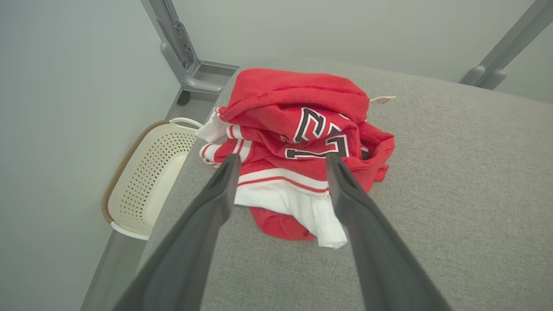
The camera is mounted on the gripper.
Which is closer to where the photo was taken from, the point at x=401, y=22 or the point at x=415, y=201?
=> the point at x=415, y=201
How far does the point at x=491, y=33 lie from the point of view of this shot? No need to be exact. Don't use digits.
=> five hundred sixteen millimetres
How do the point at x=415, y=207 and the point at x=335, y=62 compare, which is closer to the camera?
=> the point at x=415, y=207
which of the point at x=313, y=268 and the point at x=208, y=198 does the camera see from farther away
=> the point at x=313, y=268
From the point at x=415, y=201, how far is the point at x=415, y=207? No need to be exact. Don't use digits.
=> eight millimetres
